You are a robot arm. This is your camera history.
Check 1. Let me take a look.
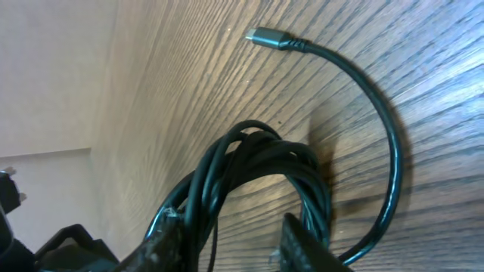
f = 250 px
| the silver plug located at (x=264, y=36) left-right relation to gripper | right |
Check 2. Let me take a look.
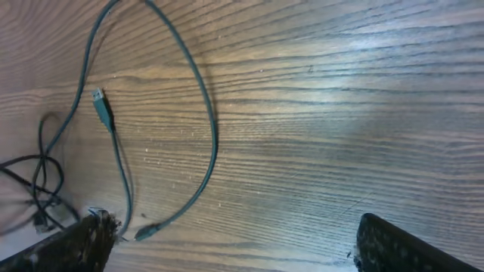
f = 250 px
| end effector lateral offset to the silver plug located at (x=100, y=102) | 16 centimeters left |
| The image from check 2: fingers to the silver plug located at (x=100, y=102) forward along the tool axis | 19 centimeters |
